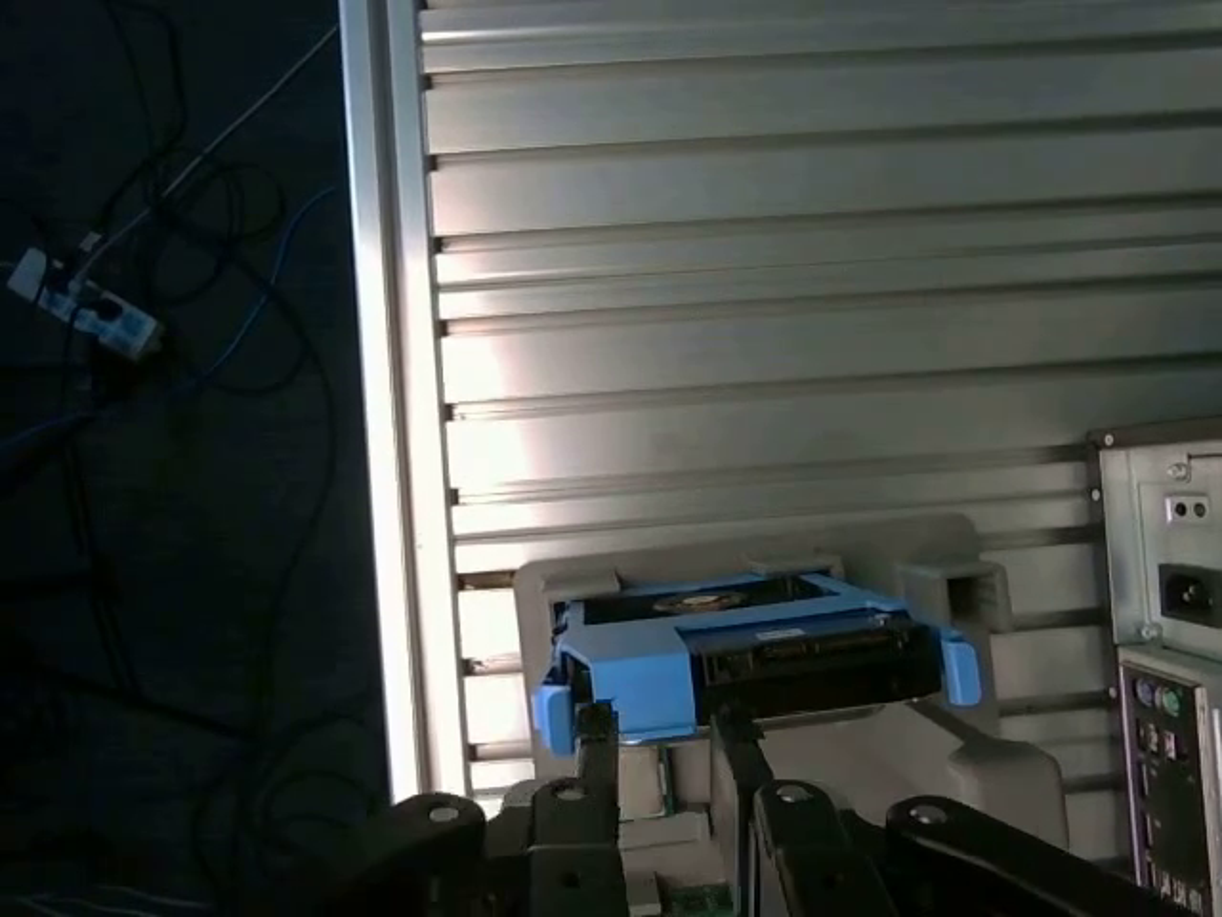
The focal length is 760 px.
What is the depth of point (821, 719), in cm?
20.7
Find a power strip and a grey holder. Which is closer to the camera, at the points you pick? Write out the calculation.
Power strip: pixel (86, 308), depth: about 112.8 cm
Grey holder: pixel (993, 755), depth: about 21.7 cm
Comparison: 21.7 < 112.8
Closer: grey holder
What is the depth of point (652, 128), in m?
0.36
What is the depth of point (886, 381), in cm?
36.2
